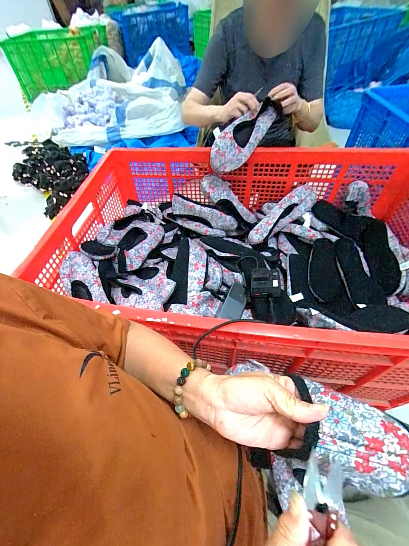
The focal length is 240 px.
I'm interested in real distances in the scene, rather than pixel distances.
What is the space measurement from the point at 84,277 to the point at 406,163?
3.407 ft

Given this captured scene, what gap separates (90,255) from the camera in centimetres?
69.2

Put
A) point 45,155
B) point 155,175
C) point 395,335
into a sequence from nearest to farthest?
point 395,335
point 155,175
point 45,155

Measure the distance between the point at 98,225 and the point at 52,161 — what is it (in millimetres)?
1397

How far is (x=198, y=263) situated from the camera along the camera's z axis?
688mm

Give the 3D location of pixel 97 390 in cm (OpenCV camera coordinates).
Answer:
(-8.8, 9.6, 18.0)

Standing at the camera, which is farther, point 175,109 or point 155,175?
point 175,109

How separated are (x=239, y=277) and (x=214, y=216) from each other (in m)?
0.292

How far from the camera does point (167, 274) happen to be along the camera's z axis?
0.759 m

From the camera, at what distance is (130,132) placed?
215.5cm

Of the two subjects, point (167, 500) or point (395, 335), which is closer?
point (167, 500)

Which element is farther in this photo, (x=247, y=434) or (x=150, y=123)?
(x=150, y=123)

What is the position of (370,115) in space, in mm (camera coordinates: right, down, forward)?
(701, -653, 1192)

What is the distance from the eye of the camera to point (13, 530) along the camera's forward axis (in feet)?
0.361

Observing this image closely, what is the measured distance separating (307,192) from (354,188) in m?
0.146

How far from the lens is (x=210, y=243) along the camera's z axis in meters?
0.916

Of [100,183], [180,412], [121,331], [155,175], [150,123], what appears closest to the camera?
[180,412]

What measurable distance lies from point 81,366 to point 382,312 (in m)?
0.725

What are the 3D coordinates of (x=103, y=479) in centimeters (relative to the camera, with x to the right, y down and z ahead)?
(-7.3, 14.8, 15.1)

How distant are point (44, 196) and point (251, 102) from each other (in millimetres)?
1573

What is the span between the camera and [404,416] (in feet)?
2.654

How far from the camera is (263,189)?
37.44 inches

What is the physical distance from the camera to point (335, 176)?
35.28 inches
